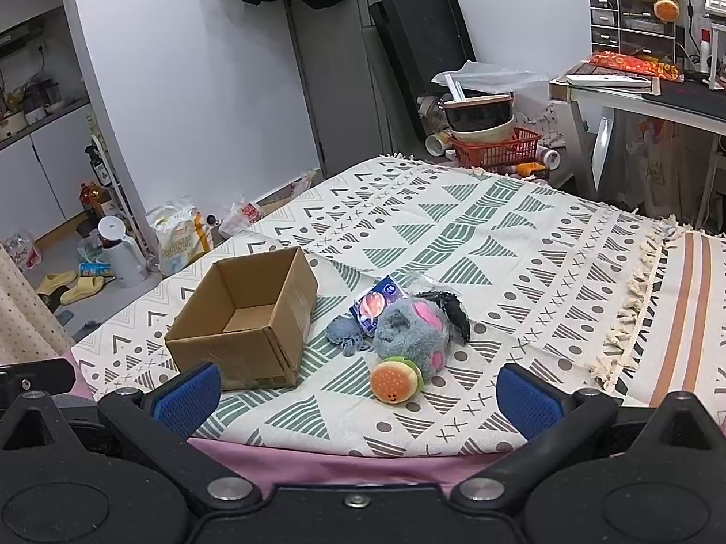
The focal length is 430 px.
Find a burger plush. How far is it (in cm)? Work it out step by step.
Position in the image: (396, 380)
Edge pixels: (373, 395), (417, 365)
Span in pixels = √((417 − 373)² + (395 − 365)²) = 53 px
Real span ≈ 6.2 cm
Distance from the camera = focal length × real span / span in pixels = 430 × 6.2 / 53 = 50.3 cm
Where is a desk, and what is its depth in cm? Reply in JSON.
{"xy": [691, 101], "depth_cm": 55.9}
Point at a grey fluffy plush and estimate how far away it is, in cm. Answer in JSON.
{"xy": [411, 331], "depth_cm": 48.2}
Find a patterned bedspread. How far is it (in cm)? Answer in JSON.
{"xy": [489, 239], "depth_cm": 70.7}
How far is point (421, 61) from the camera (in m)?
1.03
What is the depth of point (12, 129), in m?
1.94
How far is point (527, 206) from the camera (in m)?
0.77
